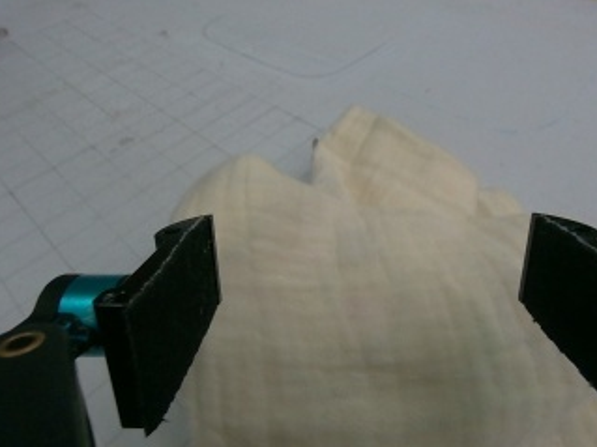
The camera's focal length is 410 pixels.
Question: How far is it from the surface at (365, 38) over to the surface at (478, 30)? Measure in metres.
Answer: 0.085 m

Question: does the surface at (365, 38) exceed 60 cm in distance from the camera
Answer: no

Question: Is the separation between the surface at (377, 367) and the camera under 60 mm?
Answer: no

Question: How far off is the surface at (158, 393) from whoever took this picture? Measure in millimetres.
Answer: 71 mm

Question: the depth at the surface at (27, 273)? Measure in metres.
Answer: 0.191 m

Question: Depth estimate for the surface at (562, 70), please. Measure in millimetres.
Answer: 251 mm

